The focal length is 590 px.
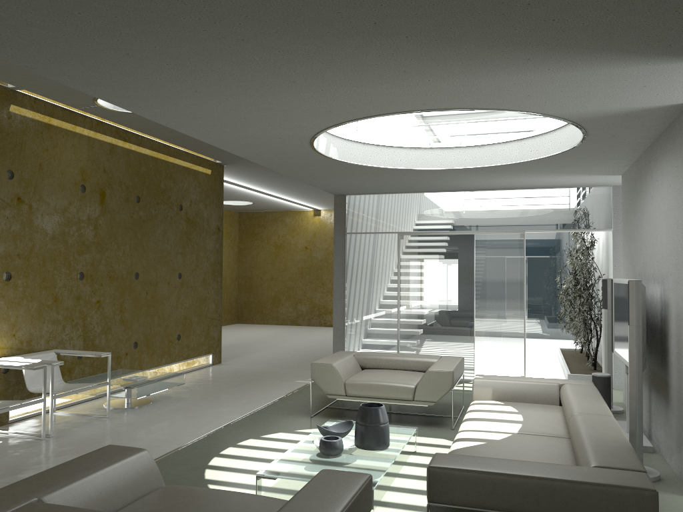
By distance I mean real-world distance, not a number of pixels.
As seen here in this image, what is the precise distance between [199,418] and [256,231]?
11.5 m

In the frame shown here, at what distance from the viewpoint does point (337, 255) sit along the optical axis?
29.6 ft

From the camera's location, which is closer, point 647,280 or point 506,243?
point 647,280

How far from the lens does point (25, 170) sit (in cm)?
600

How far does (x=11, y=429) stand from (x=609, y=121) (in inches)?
234

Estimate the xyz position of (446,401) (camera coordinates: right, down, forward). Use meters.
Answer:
(1.24, 1.72, 7.01)

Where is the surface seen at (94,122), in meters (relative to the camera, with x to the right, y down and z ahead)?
(-2.90, -1.57, 6.95)

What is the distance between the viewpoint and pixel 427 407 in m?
6.65

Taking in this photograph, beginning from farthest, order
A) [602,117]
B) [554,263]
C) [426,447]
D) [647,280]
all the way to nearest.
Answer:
[554,263], [647,280], [426,447], [602,117]

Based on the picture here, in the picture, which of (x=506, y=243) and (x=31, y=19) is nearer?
(x=31, y=19)

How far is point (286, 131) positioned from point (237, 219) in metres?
12.7

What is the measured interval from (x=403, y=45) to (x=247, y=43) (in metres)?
0.82

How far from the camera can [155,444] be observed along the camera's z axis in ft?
16.9

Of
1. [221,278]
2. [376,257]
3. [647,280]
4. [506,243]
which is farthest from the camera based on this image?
[221,278]

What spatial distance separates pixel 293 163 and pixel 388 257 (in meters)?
2.79

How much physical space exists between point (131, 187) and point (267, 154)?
8.36ft

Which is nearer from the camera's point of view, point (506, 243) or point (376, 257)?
point (506, 243)

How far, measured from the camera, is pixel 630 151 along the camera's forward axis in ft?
18.7

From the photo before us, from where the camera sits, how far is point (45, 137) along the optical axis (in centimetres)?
624

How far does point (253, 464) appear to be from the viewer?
464 centimetres

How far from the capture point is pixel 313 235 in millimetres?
16752

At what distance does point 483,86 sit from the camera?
12.4ft

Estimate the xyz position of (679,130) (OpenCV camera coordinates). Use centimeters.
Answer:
(249, -92, 435)
